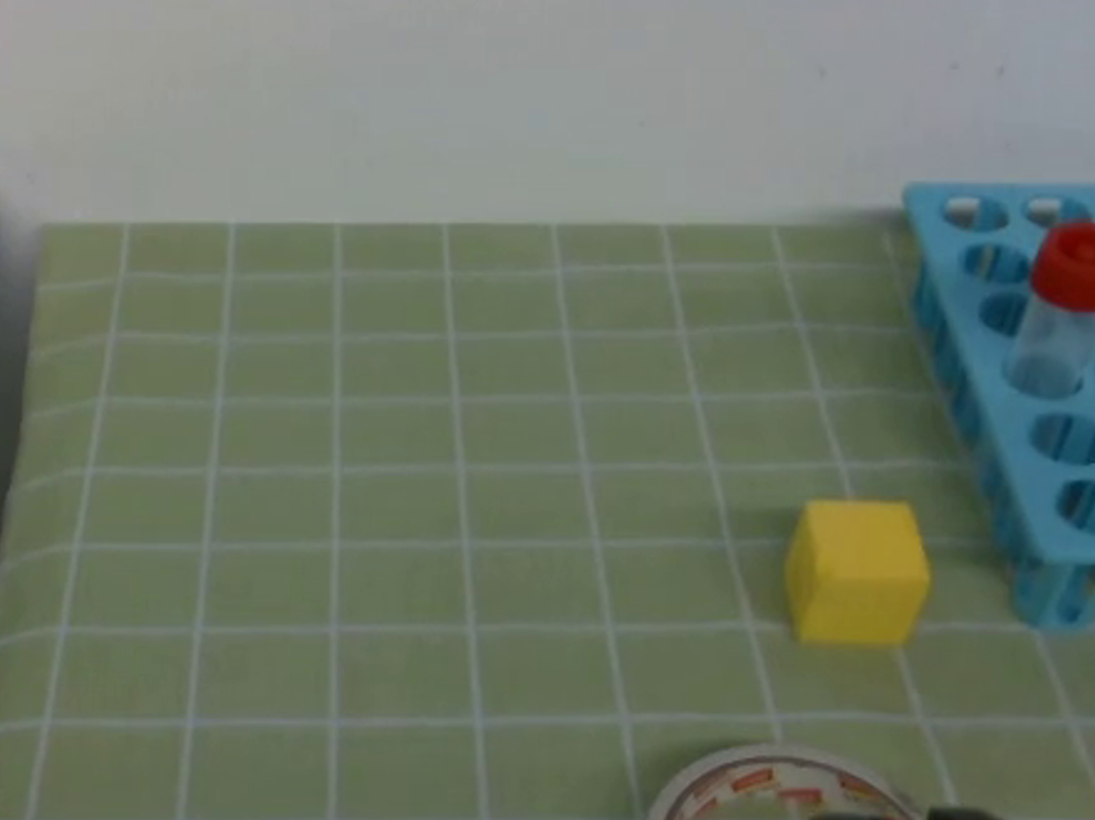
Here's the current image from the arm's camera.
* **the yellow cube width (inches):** 1.9
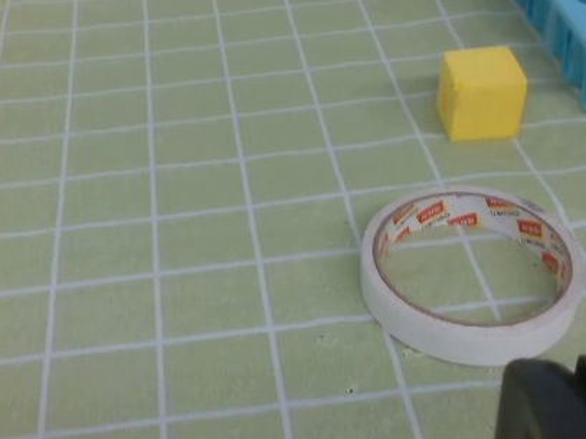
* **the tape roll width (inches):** 3.8
